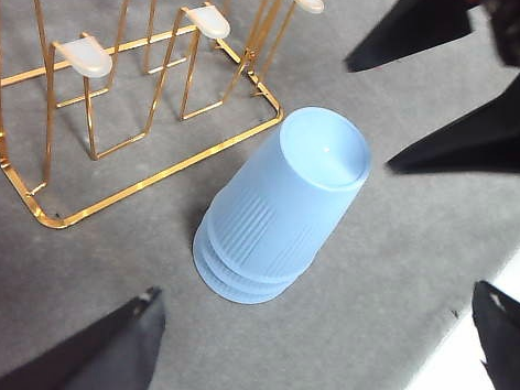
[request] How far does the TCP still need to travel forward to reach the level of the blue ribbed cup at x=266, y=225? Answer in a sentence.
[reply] The remaining forward travel before the fingers are even with the blue ribbed cup at x=266, y=225 is 16.3 cm.
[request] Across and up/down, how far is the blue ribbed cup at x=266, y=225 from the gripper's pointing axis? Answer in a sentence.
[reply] Aligning the claw with the blue ribbed cup at x=266, y=225 in the tool frame takes 3.3 cm left and 5.8 cm down.
